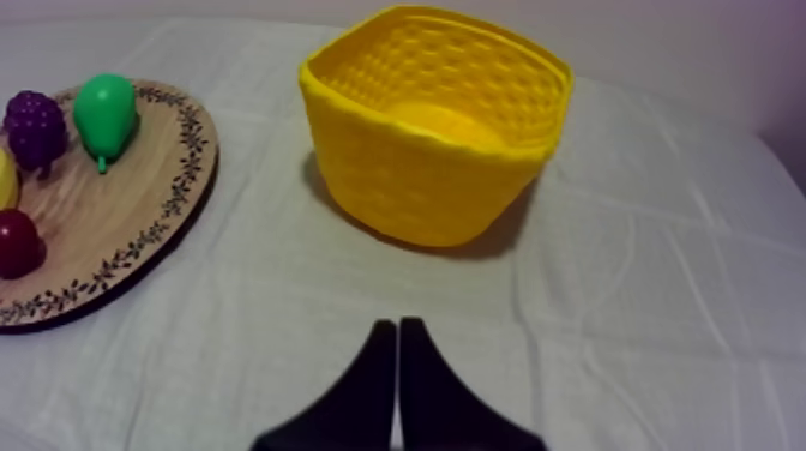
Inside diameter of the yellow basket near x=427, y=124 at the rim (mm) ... 217mm
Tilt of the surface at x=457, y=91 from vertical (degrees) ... 11 degrees
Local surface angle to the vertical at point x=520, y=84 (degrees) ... 8 degrees
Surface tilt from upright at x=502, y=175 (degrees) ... 8 degrees
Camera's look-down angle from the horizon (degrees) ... 46 degrees
